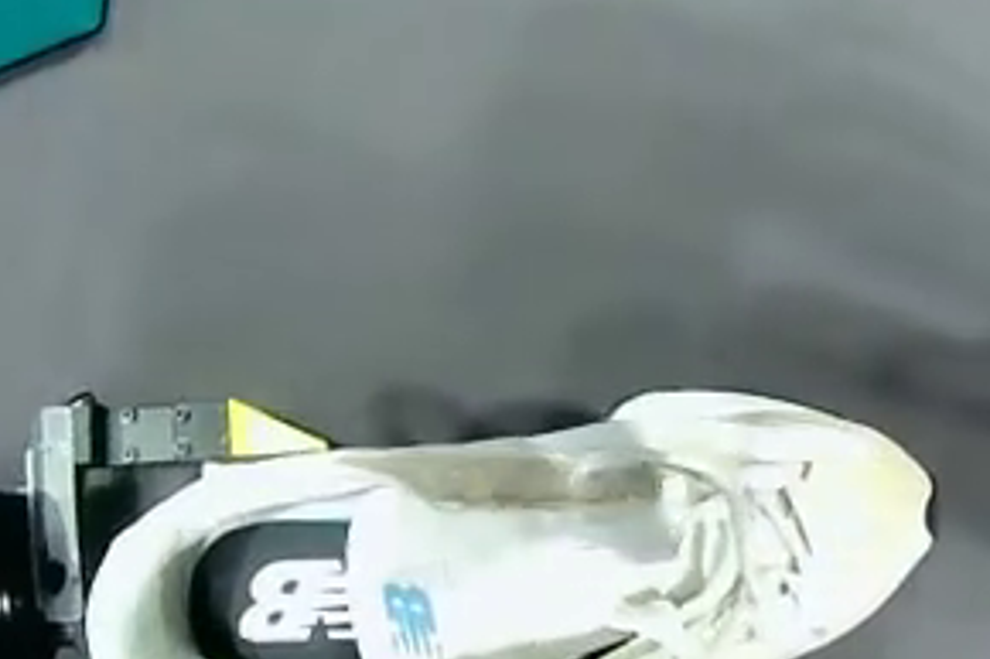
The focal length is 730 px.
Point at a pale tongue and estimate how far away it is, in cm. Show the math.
Pixel: (465, 629)
Edges: (349, 595), (636, 595)
Size in the image = 636 - 349 = 287 px
Real size: about 8.3 cm
Depth = focal length * real size / size in the image = 730 * 8.3 / 287 = 21.1 cm
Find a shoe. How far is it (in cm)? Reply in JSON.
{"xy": [575, 551], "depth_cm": 20.3}
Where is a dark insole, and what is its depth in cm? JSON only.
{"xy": [261, 595], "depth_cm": 22.8}
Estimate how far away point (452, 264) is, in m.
0.28
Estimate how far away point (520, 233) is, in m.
0.28
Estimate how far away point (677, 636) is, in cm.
21.0
